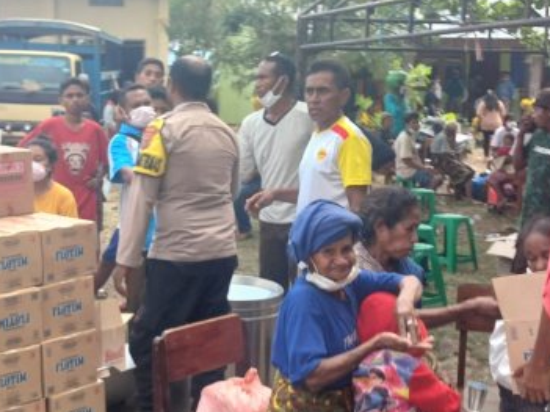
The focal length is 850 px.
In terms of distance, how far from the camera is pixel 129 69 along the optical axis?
2212 cm

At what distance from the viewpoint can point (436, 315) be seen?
316cm

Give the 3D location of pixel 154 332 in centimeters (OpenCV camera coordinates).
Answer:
(-57, 59, 399)

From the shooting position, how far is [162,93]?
5616 millimetres

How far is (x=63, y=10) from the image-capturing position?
71.3ft

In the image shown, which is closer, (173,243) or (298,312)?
(298,312)

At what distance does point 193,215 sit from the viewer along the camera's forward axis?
3.91 metres

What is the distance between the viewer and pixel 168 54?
73.6 ft

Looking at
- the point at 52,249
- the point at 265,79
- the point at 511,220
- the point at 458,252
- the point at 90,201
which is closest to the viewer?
the point at 52,249

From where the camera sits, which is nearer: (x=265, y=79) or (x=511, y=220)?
(x=265, y=79)

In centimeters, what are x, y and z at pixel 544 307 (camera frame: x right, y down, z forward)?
(81, 30, 262)

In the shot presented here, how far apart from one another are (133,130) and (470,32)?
7.66ft

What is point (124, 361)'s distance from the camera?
453cm

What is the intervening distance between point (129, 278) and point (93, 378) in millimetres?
966

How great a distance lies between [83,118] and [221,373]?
2482 millimetres

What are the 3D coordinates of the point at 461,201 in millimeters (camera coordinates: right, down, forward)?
(2813, -77, 13096)

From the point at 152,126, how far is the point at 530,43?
25.9 ft

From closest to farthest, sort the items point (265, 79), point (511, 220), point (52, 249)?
1. point (52, 249)
2. point (265, 79)
3. point (511, 220)

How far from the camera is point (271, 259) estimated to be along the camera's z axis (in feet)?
16.6

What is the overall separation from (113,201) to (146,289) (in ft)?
27.8

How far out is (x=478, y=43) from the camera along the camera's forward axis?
6.07 m

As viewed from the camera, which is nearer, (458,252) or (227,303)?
(227,303)

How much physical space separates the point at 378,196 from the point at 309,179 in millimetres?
1196
